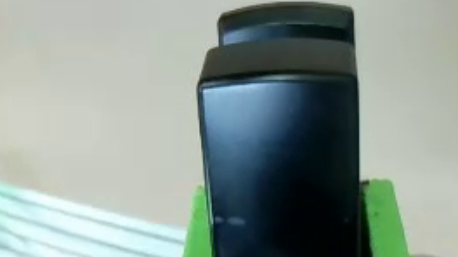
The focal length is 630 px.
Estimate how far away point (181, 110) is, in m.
0.386
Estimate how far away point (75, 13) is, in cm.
39.1
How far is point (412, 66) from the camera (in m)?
0.319
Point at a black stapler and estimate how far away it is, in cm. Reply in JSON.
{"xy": [280, 144], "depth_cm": 11.0}
